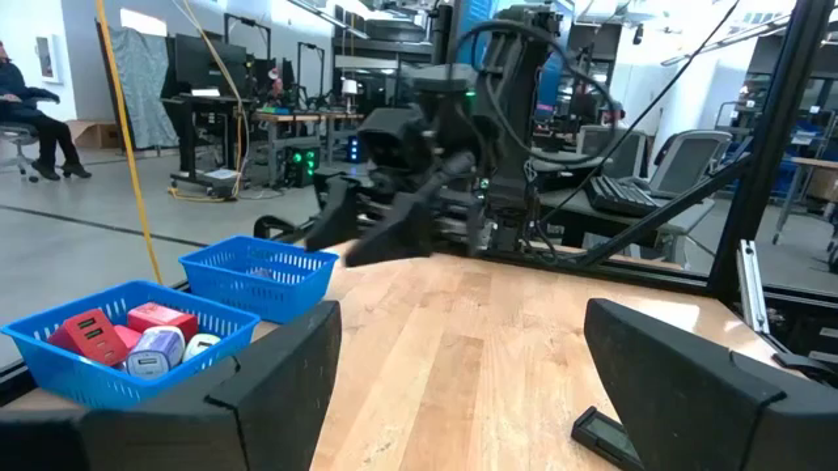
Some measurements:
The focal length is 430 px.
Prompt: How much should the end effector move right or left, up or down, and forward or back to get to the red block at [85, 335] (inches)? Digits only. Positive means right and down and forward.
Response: [-10.3, 4.6, 6.7]

